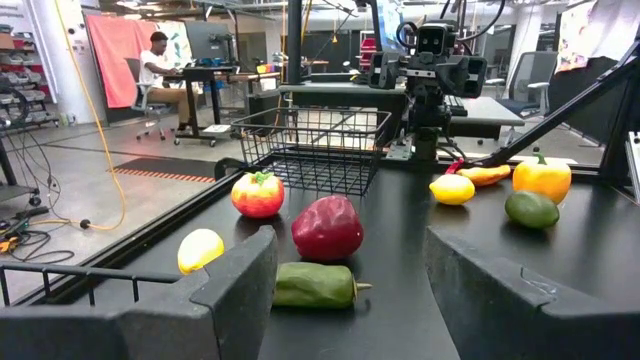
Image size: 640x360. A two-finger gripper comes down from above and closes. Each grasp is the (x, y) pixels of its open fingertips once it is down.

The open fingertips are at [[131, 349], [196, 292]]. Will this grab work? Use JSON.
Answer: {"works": true}

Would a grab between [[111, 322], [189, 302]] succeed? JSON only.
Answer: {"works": true}

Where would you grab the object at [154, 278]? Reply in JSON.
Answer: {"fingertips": [[120, 328], [160, 296]]}

